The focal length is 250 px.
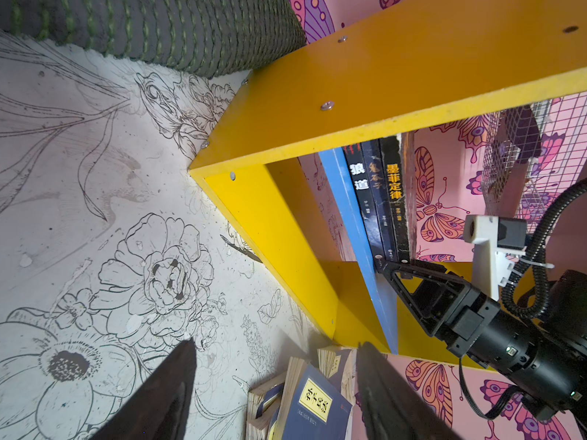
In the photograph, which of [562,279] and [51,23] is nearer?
[51,23]

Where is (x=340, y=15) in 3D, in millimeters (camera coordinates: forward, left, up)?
(446, -83, 347)

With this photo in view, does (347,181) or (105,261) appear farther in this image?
(347,181)

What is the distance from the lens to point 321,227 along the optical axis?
557mm

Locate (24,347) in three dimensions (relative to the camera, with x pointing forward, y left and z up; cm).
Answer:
(12.6, 14.9, -6.6)

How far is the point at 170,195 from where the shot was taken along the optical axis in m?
0.216

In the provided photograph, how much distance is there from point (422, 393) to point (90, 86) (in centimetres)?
94.5

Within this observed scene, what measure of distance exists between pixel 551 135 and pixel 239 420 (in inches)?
28.27

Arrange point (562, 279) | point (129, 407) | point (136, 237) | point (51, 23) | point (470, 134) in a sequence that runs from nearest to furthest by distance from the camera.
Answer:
point (129, 407) → point (51, 23) → point (136, 237) → point (562, 279) → point (470, 134)

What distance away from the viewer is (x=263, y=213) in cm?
33.8

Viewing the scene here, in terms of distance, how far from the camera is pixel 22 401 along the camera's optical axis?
12.5cm

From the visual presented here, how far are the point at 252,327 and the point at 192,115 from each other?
9.76 inches

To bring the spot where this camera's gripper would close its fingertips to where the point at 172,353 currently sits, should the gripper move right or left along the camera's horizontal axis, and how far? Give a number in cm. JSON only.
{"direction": "left", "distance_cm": 3.3}

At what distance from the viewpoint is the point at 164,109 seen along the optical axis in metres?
0.216

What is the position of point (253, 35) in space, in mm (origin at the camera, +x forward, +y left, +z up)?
(258, 44, 186)

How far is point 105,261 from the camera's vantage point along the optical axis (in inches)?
6.53

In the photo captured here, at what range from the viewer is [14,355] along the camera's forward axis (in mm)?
123

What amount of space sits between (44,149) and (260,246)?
8.98 inches

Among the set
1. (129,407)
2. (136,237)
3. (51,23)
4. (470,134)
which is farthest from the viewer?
(470,134)

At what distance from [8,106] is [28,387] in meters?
0.148

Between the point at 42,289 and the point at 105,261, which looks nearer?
the point at 42,289

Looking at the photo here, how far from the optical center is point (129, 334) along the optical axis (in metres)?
0.178

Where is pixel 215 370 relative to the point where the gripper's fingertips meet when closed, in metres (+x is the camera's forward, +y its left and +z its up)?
(0.161, 0.074, -0.099)

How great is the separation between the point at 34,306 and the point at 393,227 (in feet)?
0.936

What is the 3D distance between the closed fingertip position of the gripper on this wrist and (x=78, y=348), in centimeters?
14.3

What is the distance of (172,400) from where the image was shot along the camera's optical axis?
7.1 cm

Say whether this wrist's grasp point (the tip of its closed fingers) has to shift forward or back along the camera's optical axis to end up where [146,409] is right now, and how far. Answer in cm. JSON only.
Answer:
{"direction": "back", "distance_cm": 3.5}
